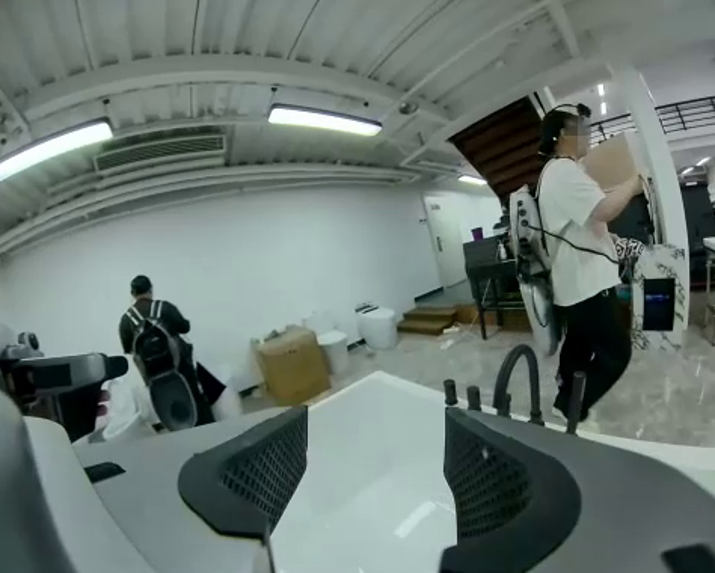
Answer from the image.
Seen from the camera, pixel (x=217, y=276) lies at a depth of 2.51 m.
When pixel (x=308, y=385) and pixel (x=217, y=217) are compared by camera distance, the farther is pixel (x=217, y=217).
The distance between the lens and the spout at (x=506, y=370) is 0.39 m.
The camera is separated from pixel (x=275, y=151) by 2.71 m.
